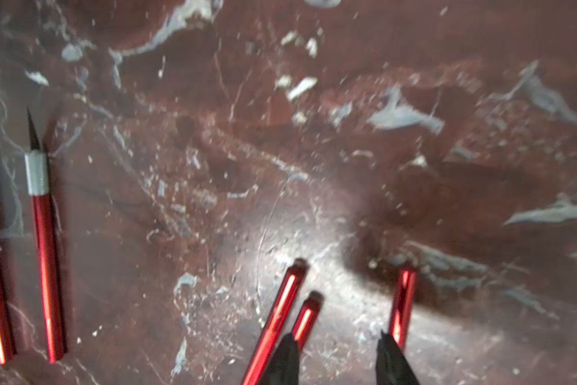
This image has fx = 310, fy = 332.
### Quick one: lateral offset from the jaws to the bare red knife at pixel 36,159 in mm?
158 mm left.

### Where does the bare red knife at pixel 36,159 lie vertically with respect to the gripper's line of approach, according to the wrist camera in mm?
24 mm up.

